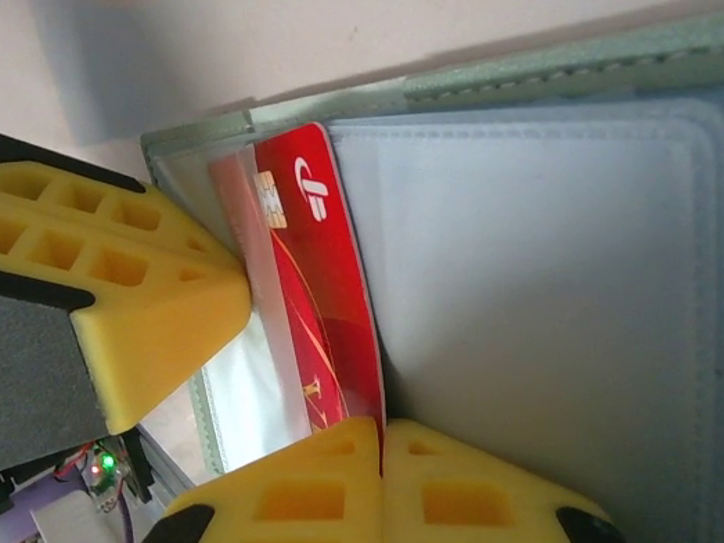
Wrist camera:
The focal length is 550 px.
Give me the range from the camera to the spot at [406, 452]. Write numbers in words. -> Three inches.
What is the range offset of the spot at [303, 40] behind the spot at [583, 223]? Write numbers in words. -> One inch.
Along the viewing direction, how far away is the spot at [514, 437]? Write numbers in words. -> Three inches.
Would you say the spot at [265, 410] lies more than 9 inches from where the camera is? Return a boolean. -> False
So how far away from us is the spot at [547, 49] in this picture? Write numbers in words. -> Two inches.
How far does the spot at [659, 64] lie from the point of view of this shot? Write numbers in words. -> Two inches.
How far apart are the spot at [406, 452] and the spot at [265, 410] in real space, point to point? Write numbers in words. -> Three inches.
